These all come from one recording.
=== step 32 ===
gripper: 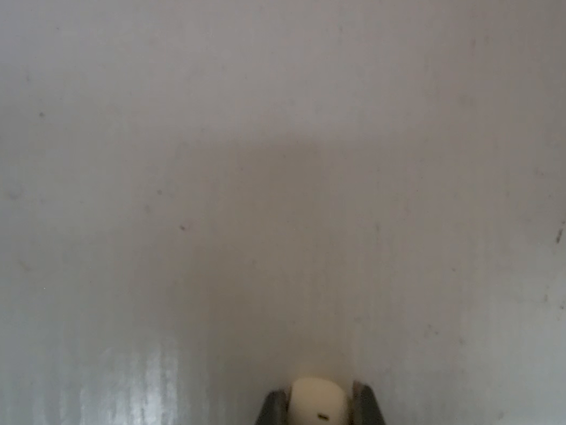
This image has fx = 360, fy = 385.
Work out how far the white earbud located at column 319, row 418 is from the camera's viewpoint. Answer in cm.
9.3 cm, roughly.
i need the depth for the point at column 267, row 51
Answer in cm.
Roughly 8.8 cm.
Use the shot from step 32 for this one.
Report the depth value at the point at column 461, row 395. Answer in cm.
It's 10.2 cm away.
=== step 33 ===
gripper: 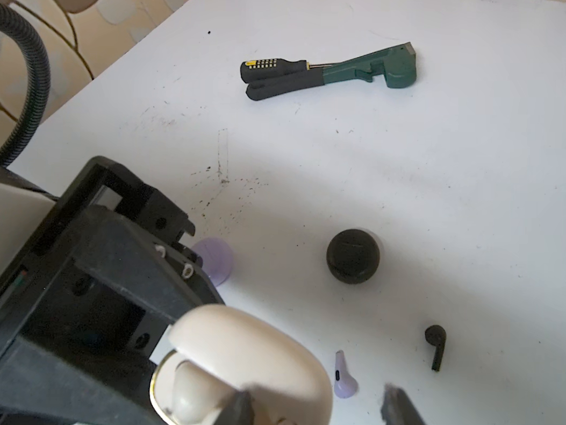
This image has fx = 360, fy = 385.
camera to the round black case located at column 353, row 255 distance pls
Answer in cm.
I'd estimate 32.5 cm.
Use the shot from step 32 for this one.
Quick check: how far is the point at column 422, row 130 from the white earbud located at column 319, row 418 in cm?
I'd say 7.5 cm.
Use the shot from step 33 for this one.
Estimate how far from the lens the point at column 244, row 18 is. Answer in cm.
Roughly 60.8 cm.
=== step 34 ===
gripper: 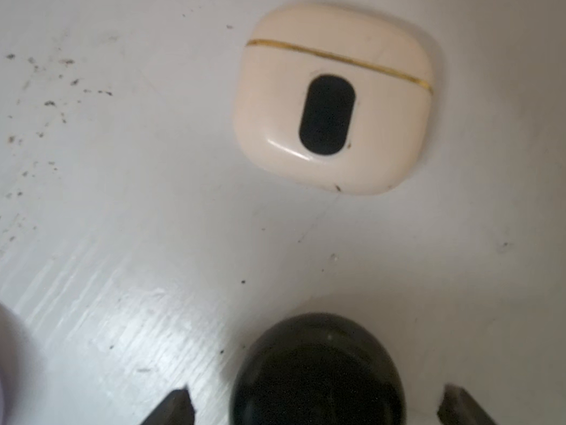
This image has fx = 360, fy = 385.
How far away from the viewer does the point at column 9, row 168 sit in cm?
Around 12.2 cm.
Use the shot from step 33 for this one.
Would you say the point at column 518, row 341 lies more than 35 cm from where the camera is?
Nope.
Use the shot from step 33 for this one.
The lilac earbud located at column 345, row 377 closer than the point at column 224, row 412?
Nope.
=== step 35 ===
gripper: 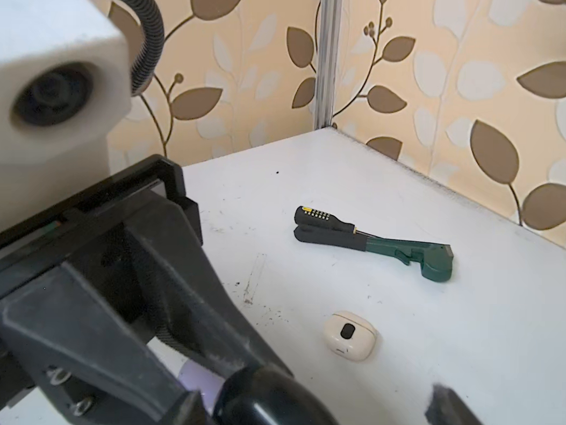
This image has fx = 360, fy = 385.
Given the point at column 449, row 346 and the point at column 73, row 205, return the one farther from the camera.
The point at column 449, row 346, it's more distant.
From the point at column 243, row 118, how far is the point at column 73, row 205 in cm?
The distance is about 69.5 cm.
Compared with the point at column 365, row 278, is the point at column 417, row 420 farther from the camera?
Nope.
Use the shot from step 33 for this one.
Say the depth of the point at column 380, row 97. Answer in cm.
It's roughly 44.1 cm from the lens.
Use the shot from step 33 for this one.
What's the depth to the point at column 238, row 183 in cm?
That's 42.8 cm.
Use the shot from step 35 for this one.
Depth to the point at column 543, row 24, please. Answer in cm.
It's about 48.7 cm away.
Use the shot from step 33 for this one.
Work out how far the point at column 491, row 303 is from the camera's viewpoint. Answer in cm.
The depth is 29.1 cm.
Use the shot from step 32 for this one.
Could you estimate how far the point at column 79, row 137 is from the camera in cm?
About 8.8 cm from the camera.
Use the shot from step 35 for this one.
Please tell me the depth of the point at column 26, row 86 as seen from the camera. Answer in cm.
Roughly 8.1 cm from the viewpoint.
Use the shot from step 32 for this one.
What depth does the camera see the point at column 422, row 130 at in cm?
It's about 9.2 cm away.
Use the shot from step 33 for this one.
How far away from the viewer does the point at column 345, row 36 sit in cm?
It's about 51.9 cm away.
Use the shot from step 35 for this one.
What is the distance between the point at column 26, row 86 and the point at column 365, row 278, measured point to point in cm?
Roughly 43.6 cm.
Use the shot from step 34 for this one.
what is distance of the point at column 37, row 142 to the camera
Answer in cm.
Roughly 12.1 cm.
